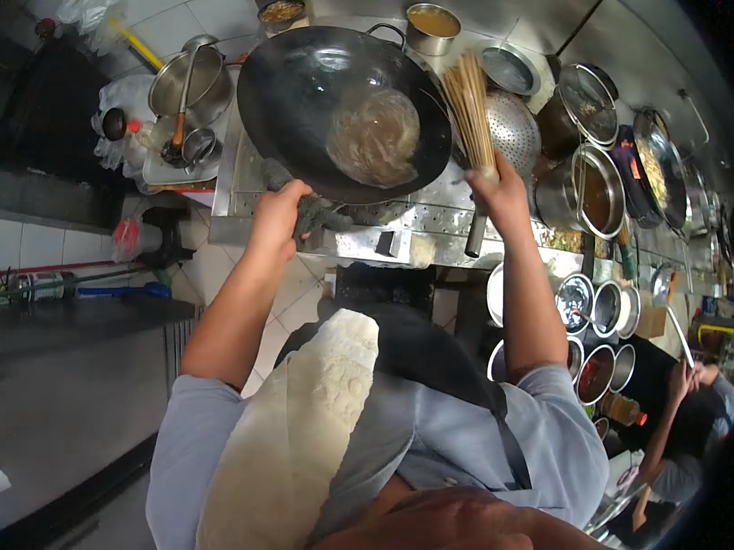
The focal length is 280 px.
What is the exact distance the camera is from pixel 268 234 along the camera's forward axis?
318mm

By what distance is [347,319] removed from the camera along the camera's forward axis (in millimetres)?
252

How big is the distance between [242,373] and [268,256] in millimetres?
161

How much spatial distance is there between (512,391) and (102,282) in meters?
1.925

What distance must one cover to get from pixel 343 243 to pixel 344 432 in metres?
0.508

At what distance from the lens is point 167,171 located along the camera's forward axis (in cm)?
69.7

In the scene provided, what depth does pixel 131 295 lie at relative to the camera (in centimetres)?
129.5

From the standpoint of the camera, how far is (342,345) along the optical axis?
0.772 feet

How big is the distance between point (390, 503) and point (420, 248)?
58.7cm

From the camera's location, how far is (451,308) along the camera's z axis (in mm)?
1409

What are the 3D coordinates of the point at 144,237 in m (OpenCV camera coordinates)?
(-1.175, -0.188, 1.145)

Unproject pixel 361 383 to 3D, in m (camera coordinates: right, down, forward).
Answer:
(-0.002, 0.087, 0.216)

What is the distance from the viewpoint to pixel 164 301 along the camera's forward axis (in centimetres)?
141.3

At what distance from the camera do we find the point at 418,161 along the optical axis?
550mm

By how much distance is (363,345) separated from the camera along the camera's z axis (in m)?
0.242

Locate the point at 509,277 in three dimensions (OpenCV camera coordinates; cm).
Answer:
(21.1, 0.5, 37.7)

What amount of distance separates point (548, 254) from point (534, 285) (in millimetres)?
466

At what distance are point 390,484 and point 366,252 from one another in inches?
21.09
